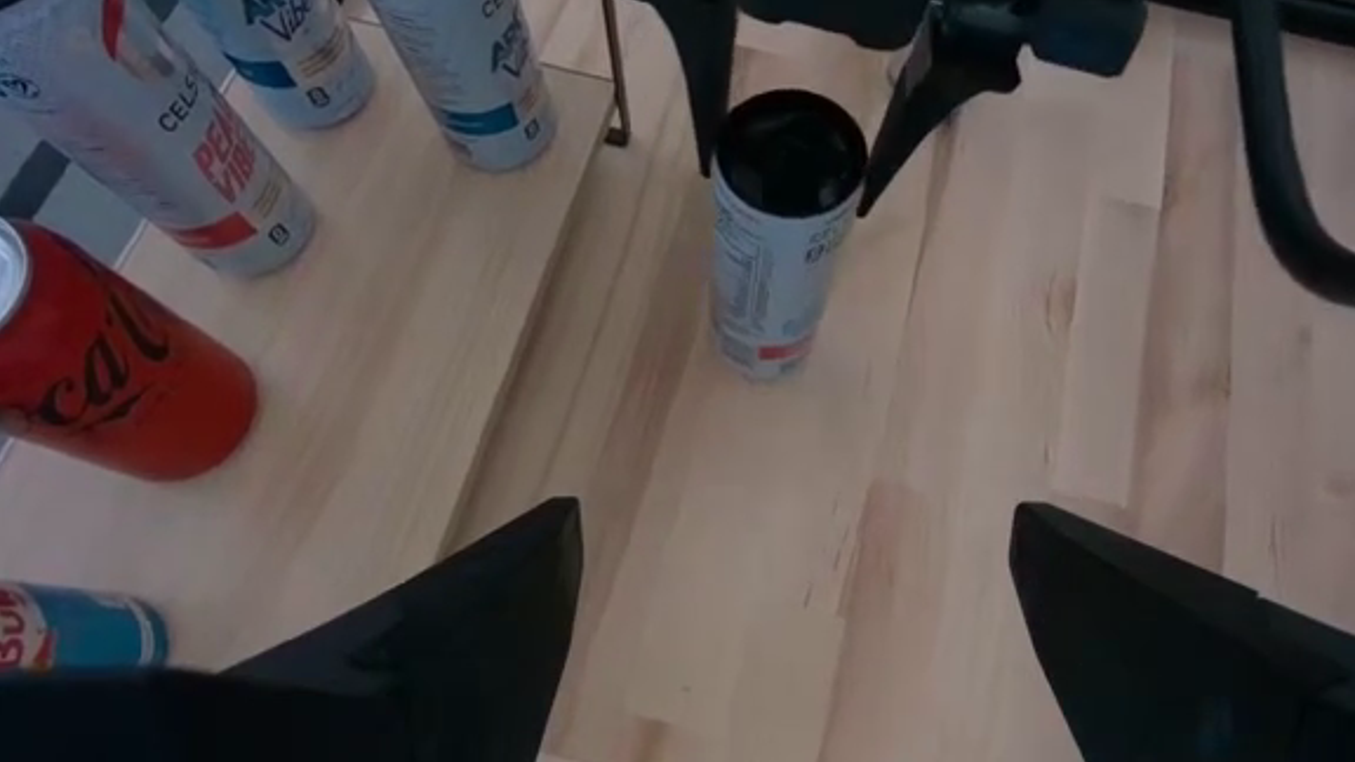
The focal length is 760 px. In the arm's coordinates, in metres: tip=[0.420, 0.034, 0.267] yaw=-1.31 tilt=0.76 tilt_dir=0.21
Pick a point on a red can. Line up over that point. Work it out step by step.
Red can: pixel (123, 391)
Going straight down, the gripper lands at: (747, 685)
Error right in the image ~ -0.225 m
Error up in the image ~ 0.087 m
Image right, in the arm's axes = (cos(yaw), sin(yaw)) = (cos(-1.31), sin(-1.31)) = (0.258, -0.966)
Image up, in the arm's axes = (-sin(yaw), cos(yaw)) = (0.966, 0.258)
Move = error right * image right + error up * image up = -0.225 * (0.258, -0.966) + 0.087 * (0.966, 0.258) = (0.026, 0.240) m
New position = tip + move = (0.420, 0.034) + (0.026, 0.240) = (0.446, 0.274) m
Length of the move = sqrt(0.026**2 + 0.240**2) = 0.241 m
Lined up before the move (within 0.02 m)? 0.241 >= 0.02, so no
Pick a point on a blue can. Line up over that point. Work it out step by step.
Blue can: pixel (62, 629)
Going straight down, the gripper lands at: (747, 685)
Error right in the image ~ -0.239 m
Error up in the image ~ 0.010 m
Image right, in the arm's axes = (cos(yaw), sin(yaw)) = (cos(-1.31), sin(-1.31)) = (0.258, -0.966)
Image up, in the arm's axes = (-sin(yaw), cos(yaw)) = (0.966, 0.258)
Move = error right * image right + error up * image up = -0.239 * (0.258, -0.966) + 0.010 * (0.966, 0.258) = (-0.052, 0.233) m
New position = tip + move = (0.420, 0.034) + (-0.052, 0.233) = (0.368, 0.267) m
Length of the move = sqrt((-0.052)**2 + 0.233**2) = 0.239 m
Lined up before the move (within 0.02 m)? 0.239 >= 0.02, so no
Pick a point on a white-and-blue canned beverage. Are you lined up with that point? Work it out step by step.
White-and-blue canned beverage: pixel (452, 19)
Going straight down, the gripper lands at: (747, 685)
Error right in the image ~ -0.122 m
Error up in the image ~ 0.234 m
Image right, in the arm's axes = (cos(yaw), sin(yaw)) = (cos(-1.31), sin(-1.31)) = (0.258, -0.966)
Image up, in the arm's axes = (-sin(yaw), cos(yaw)) = (0.966, 0.258)
Move = error right * image right + error up * image up = -0.122 * (0.258, -0.966) + 0.234 * (0.966, 0.258) = (0.195, 0.178) m
New position = tip + move = (0.420, 0.034) + (0.195, 0.178) = (0.615, 0.212) m
Length of the move = sqrt(0.195**2 + 0.178**2) = 0.264 m
Lined up (within 0.02 m)? 0.264 >= 0.02, so no
